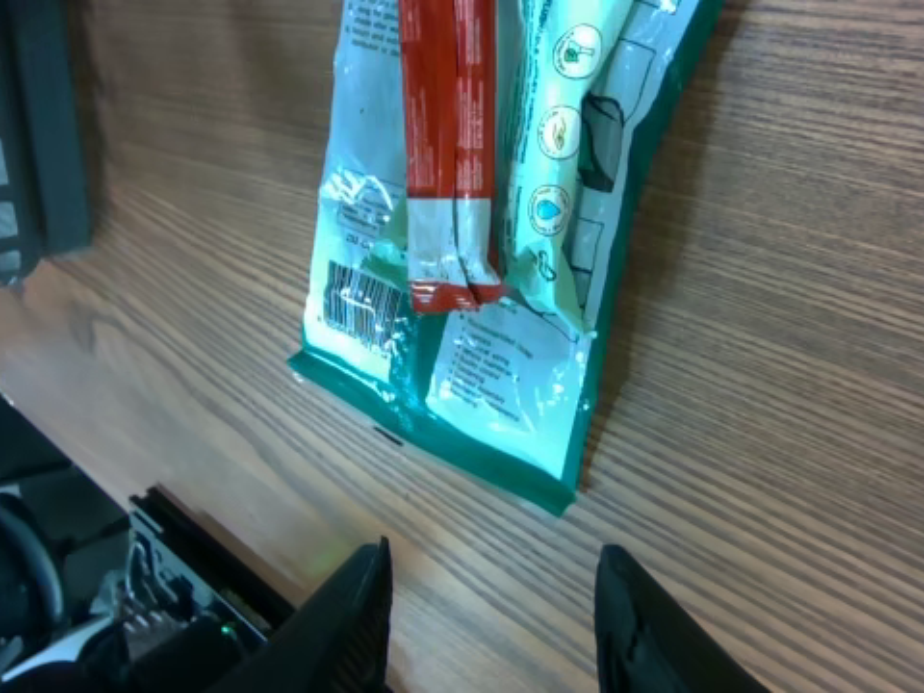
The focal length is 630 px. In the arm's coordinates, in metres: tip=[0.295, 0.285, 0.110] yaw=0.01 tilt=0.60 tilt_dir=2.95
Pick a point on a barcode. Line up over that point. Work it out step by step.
Barcode: pixel (359, 299)
Going straight down, the gripper lands at: (716, 358)
Gap right in the picture ≈ -0.135 m
Gap up in the picture ≈ 0.003 m
Picture right, in the arm's axes = (cos(yaw), sin(yaw)) = (cos(0.01), sin(0.01)) = (1.000, 0.010)
Picture up, in the arm's axes = (-sin(yaw), cos(yaw)) = (-0.010, 1.000)
Move = gap right · picture right + gap up · picture up = -0.135 · (1.000, 0.010) + 0.003 · (-0.010, 1.000) = (-0.135, 0.002) m
New position = tip + move = (0.295, 0.285) + (-0.135, 0.002) = (0.160, 0.287) m
Length of the move = √((-0.135)² + 0.002²) = 0.135 m
Lined up before moving (within 0.02 m)? 0.135 ≥ 0.02, so no
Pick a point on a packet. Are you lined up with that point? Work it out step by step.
Packet: pixel (470, 382)
Going straight down, the gripper lands at: (716, 358)
Gap right in the picture ≈ -0.083 m
Gap up in the picture ≈ -0.022 m
Picture right, in the arm's axes = (cos(yaw), sin(yaw)) = (cos(0.01), sin(0.01)) = (1.000, 0.010)
Picture up, in the arm's axes = (-sin(yaw), cos(yaw)) = (-0.010, 1.000)
Move = gap right · picture right + gap up · picture up = -0.083 · (1.000, 0.010) + (-0.022) · (-0.010, 1.000) = (-0.083, -0.023) m
New position = tip + move = (0.295, 0.285) + (-0.083, -0.023) = (0.212, 0.262) m
Length of the move = √((-0.083)² + (-0.023)²) = 0.086 m
Lined up (within 0.02 m)? 0.086 ≥ 0.02, so no
